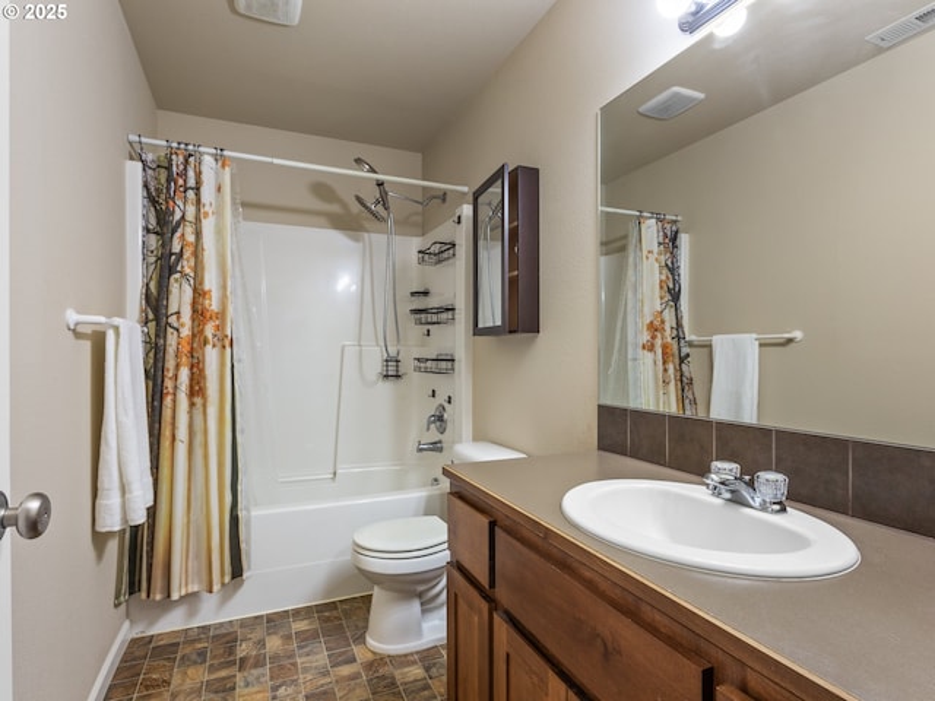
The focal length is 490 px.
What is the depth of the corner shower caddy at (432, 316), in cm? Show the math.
Edge pixels: (410, 315), (455, 310)
Real span ≈ 27.5 cm
Apparent span = sqrt((455 - 410)^2 + (315 - 310)^2) = 45 px
Distance from the camera = focal length * real span / apparent span = 490 * 27.5 / 45 = 299.4 cm
